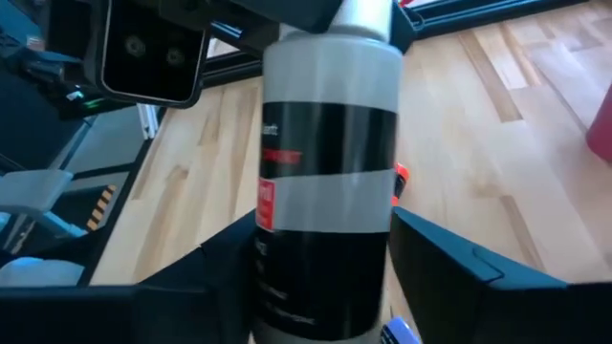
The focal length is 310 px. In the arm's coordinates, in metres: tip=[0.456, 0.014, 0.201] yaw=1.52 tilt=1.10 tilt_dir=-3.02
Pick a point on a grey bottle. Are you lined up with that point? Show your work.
Grey bottle: at (329, 172)
Spot straight below the gripper: (334, 222)
Error right in the image ≈ 0.009 m
Error up in the image ≈ -0.012 m (as if seen from straight overhead; perspective puts the point's pixel above the landing spot)
Image right, in the arm's axes = (cos(yaw), sin(yaw)) = (cos(1.52), sin(1.52)) = (0.051, 0.999)
Image up, in the arm's axes = (-sin(yaw), cos(yaw)) = (-0.999, 0.051)
Move = error right * image right + error up * image up = 0.009 * (0.051, 0.999) + (-0.012) * (-0.999, 0.051) = (0.012, 0.008) m
Target = tip + move = (0.456, 0.014) + (0.012, 0.008) = (0.468, 0.022) m
Distance to move = sqrt(0.012^2 + 0.008^2) = 0.014 m
Lined up (within 0.02 m)? 0.014 < 0.02, so yes
